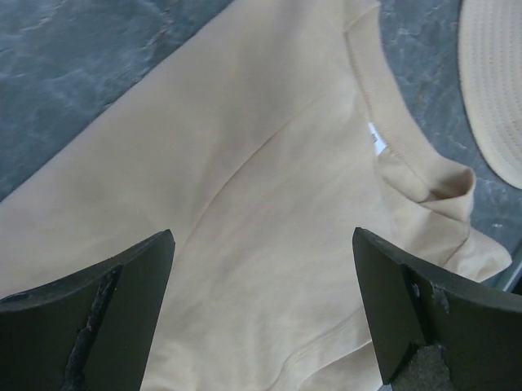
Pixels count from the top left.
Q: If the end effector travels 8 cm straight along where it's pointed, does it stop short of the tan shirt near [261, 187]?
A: No
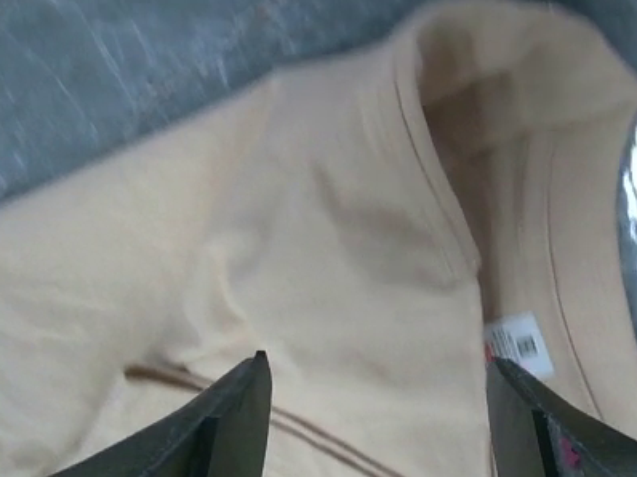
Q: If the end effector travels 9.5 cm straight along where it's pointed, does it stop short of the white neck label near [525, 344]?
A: No
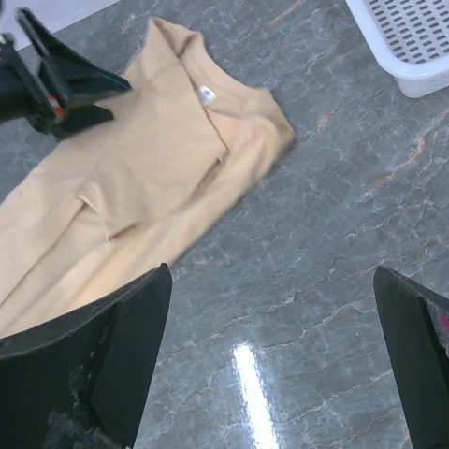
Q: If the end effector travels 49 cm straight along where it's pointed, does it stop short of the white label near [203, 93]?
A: No
